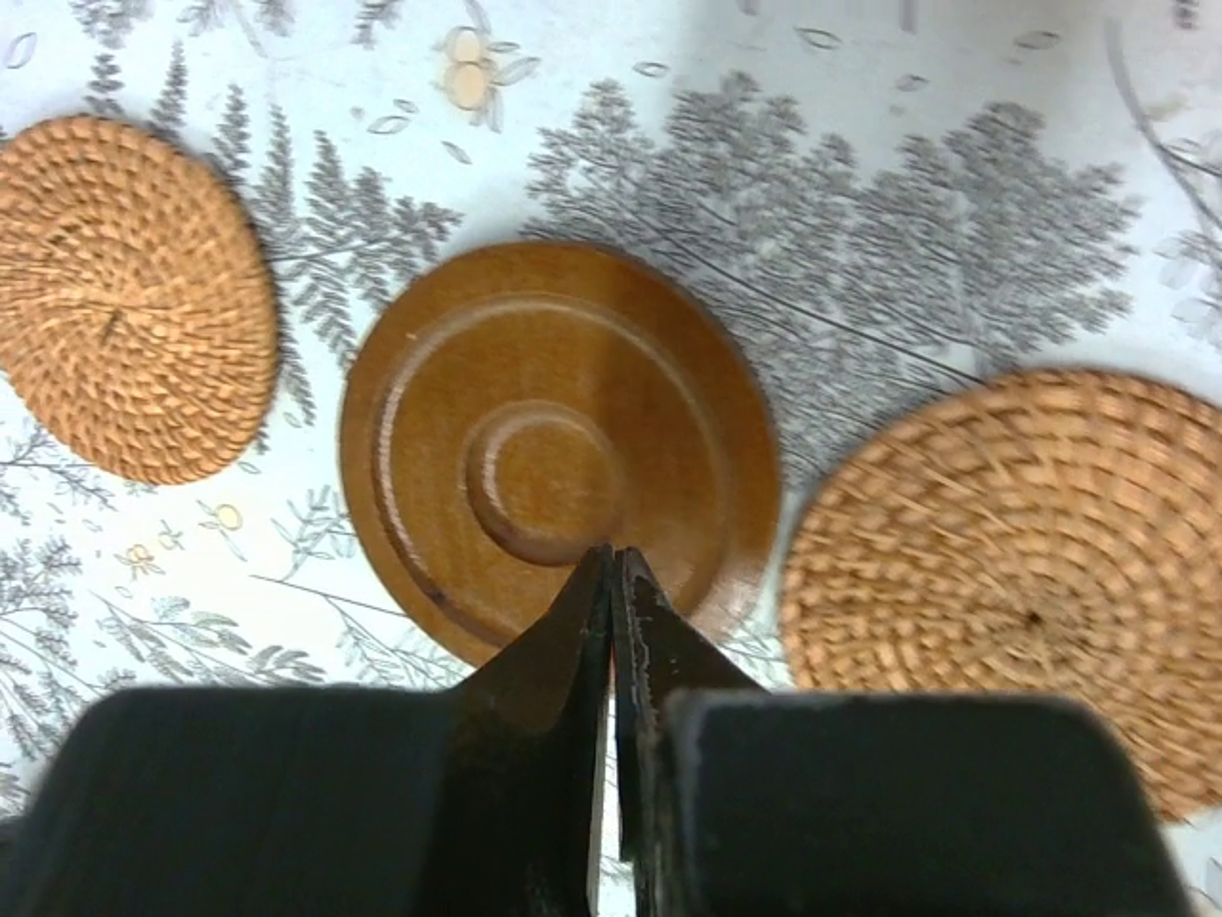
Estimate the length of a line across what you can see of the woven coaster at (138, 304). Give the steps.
Real size ≈ 9.4 cm
Edges: (138, 130), (138, 478)
Apparent size = 478 − 130 = 348 px
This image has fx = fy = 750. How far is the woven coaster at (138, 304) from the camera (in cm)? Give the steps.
Distance = focal length × real size / apparent size = 750 × 9.4 / 348 = 20.3 cm
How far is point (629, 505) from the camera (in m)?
0.169
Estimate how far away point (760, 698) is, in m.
0.034
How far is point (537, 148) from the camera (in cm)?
16.2
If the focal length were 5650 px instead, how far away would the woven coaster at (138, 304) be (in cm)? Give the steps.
Distance = focal length × real size / apparent size = 5650 × 9.4 / 348 = 152.6 cm
